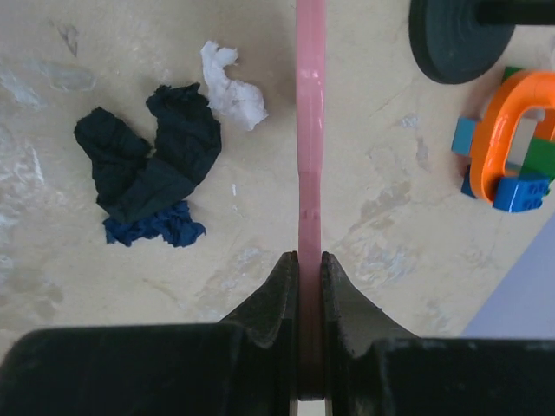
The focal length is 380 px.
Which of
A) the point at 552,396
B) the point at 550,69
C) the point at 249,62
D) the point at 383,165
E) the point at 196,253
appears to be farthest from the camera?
the point at 550,69

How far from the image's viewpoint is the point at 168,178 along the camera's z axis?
0.23 m

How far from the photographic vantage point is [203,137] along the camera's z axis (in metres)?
0.23

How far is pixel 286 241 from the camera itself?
1.016 ft

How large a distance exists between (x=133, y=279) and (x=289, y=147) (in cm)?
14.2

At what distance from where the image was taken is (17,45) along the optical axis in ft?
0.63

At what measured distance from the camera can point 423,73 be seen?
29.7 cm

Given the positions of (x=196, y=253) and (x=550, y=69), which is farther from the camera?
(x=550, y=69)

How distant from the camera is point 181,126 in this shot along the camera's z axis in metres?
0.22

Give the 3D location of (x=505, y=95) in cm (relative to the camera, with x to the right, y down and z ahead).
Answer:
(19.2, -9.5, 30.1)

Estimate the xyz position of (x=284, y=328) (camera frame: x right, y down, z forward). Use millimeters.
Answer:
(1, 24, 74)

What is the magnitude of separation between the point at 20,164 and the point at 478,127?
33.6 cm

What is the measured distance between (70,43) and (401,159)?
0.25 metres

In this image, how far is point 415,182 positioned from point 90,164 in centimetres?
26.6

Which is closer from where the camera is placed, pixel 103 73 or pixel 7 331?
pixel 103 73

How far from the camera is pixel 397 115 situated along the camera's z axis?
0.998 ft

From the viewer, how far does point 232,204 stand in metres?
0.28
